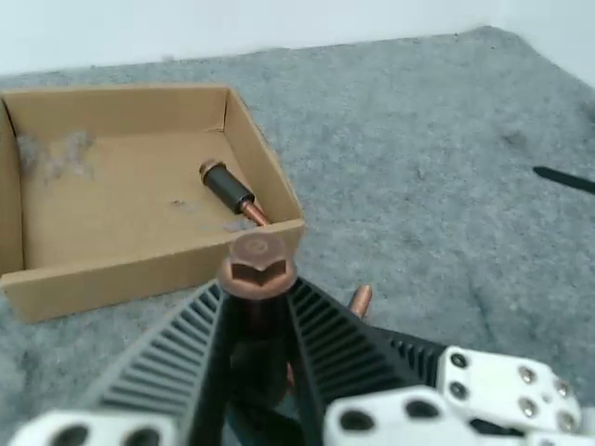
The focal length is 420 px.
<question>What's the camera depth reading for the copper hex bolt near x=256, y=265? (in millimetres)</question>
<answer>113 mm.</answer>
<question>Ranking the surface at x=78, y=328 and the surface at x=206, y=321 by distance from the camera, which comes out farther?</question>
<answer>The surface at x=78, y=328.</answer>
<question>Could you estimate how far the surface at x=72, y=417 is from the camera? (in millimetres)</question>
<answer>72 mm.</answer>
<question>Not the pixel distance, the real one: how far is the surface at x=474, y=130 from the copper hex bolt near x=256, y=265? (in millimetres)</question>
<answer>396 mm.</answer>
